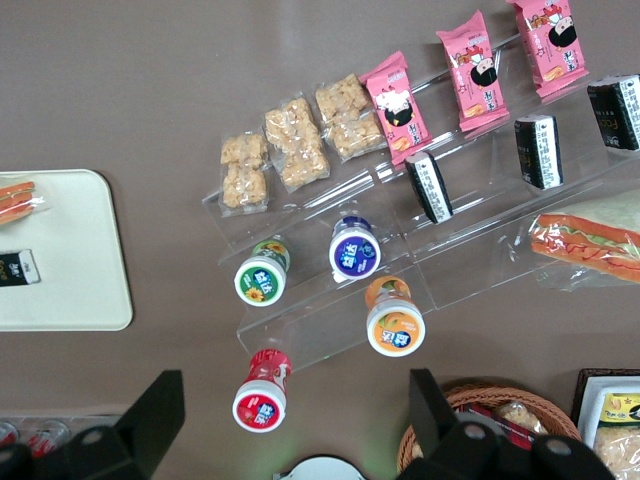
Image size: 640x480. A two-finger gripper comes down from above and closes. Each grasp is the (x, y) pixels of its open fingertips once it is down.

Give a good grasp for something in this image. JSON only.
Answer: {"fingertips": [[406, 195], [448, 178]]}

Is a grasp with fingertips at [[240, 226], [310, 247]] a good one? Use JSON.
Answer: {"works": false, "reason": "misses"}

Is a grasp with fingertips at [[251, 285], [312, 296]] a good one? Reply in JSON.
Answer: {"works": false, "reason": "finger_hits_object"}

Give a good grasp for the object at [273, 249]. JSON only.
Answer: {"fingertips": [[235, 258], [292, 289]]}

